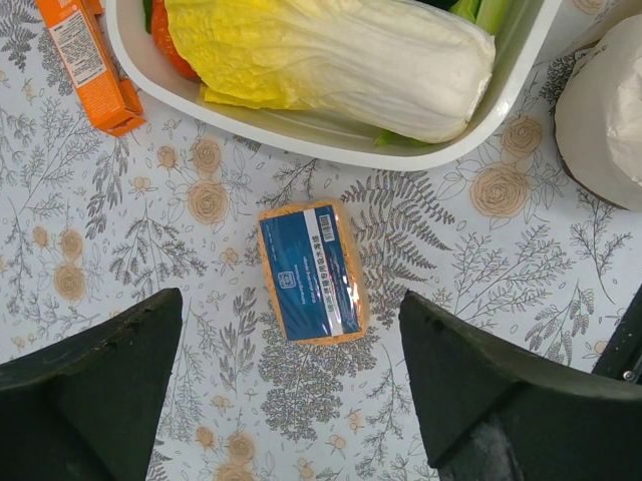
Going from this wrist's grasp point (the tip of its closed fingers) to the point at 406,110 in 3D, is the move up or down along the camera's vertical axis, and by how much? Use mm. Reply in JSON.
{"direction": "up", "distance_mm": 94}

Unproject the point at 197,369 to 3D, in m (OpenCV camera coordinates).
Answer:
(-0.120, 0.125, 0.409)

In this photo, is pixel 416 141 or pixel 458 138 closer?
pixel 458 138

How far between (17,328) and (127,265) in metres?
0.17

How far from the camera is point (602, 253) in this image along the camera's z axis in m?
0.32

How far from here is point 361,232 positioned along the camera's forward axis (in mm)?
354

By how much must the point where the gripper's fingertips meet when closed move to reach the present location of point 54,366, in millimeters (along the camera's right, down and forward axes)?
(-38, 3, -71)

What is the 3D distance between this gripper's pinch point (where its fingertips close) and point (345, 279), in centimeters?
18.1

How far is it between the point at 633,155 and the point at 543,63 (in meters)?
0.13

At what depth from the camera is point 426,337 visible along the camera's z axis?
11.9 centimetres

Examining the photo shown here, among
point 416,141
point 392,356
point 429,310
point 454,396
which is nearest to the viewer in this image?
point 454,396

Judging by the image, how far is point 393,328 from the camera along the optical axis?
36.1cm

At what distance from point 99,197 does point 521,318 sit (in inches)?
15.18

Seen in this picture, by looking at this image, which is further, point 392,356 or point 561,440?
point 392,356

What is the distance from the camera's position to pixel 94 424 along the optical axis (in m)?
0.08

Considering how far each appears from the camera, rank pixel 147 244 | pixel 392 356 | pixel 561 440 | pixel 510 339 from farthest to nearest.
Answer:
pixel 147 244
pixel 392 356
pixel 510 339
pixel 561 440

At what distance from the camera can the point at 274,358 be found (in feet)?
1.27

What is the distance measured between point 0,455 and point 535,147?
1.119ft

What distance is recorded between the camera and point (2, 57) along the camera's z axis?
403mm

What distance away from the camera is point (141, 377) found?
0.353 ft

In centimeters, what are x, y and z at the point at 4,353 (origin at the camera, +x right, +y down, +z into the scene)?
(-36.0, 12.8, 46.2)

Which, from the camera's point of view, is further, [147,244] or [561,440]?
[147,244]

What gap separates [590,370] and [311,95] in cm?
28.8

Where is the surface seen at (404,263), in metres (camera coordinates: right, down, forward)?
(0.066, 0.018, 0.350)

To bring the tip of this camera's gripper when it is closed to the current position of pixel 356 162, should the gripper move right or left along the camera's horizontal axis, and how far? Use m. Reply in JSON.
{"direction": "right", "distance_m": 0.033}

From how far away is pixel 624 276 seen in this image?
318mm

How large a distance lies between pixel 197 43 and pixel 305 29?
0.236 ft
